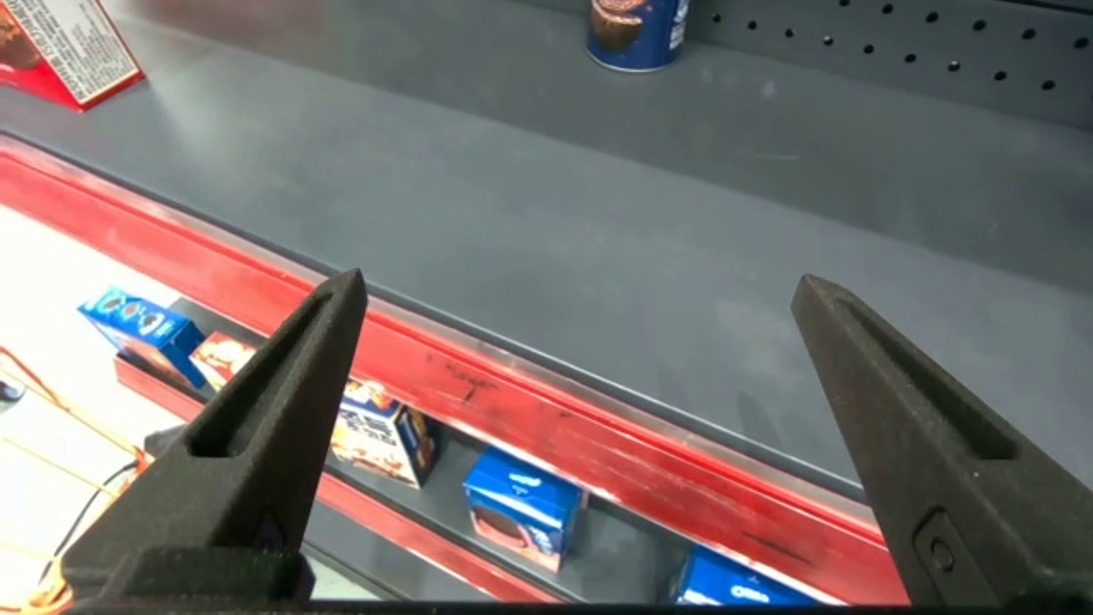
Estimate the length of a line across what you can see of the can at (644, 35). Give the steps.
Real size: about 6.5 cm
Edges: (588, 35), (683, 35)
Size in pixels = 683 - 588 = 95 px
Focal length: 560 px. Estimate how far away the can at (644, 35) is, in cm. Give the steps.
Distance = focal length * real size / size in pixels = 560 * 6.5 / 95 = 38.3 cm
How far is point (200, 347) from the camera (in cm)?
61.6
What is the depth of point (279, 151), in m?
0.32
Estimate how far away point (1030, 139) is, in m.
0.35
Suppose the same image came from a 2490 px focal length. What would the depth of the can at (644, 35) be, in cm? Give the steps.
Distance = focal length * real size / size in pixels = 2490 * 6.5 / 95 = 170.4 cm
